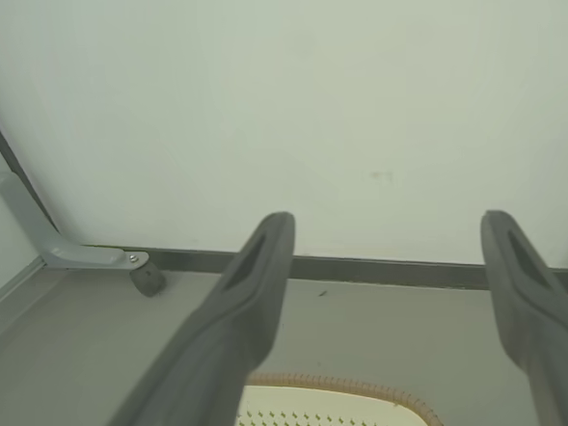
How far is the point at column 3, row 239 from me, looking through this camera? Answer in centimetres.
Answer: Around 93.8 cm
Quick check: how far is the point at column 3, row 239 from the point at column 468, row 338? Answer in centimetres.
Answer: Around 79.1 cm
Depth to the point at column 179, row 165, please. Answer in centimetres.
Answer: Around 80.9 cm
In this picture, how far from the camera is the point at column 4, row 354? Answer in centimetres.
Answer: Around 90.8 cm
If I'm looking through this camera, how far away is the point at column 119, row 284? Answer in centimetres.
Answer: Around 98.1 cm
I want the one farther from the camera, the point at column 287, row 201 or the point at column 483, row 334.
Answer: The point at column 287, row 201
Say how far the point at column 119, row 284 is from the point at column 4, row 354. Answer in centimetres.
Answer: Around 19.9 cm
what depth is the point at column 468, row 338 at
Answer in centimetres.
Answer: Around 63.0 cm
